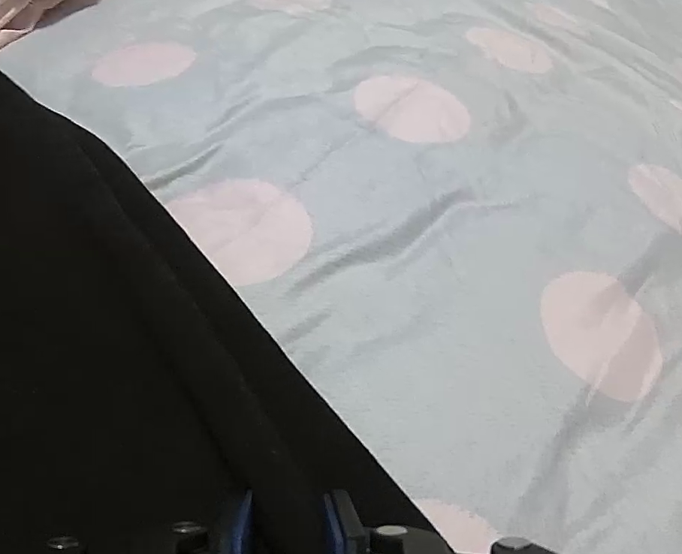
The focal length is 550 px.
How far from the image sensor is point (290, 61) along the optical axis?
0.36 metres

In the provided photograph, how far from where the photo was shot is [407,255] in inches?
10.25

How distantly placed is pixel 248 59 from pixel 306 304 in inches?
8.16

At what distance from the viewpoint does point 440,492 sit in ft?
0.63

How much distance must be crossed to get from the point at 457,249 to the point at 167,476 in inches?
6.82

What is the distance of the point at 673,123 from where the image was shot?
39.6cm

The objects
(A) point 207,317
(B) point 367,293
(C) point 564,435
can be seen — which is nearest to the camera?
(A) point 207,317

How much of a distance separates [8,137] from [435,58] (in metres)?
0.29

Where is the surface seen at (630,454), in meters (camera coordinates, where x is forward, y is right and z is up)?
(0.208, 0.124, -0.069)

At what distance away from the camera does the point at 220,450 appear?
15.5 centimetres

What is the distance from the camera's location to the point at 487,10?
471mm

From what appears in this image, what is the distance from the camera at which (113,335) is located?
0.17 meters

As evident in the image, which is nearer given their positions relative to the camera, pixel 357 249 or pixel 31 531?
pixel 31 531

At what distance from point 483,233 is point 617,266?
0.08 meters

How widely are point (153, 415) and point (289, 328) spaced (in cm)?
8.0

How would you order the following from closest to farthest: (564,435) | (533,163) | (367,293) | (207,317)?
(207,317) < (564,435) < (367,293) < (533,163)

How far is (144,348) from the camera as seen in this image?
0.563ft

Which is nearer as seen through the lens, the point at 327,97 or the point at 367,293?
the point at 367,293

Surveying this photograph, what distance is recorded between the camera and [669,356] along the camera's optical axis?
0.24 metres

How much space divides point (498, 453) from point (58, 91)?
33.5cm

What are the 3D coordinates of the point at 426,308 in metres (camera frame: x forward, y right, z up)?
(0.242, 0.037, -0.013)

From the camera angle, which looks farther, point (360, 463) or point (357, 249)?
point (357, 249)

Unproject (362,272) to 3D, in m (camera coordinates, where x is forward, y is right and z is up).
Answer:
(0.251, 0.009, 0.002)
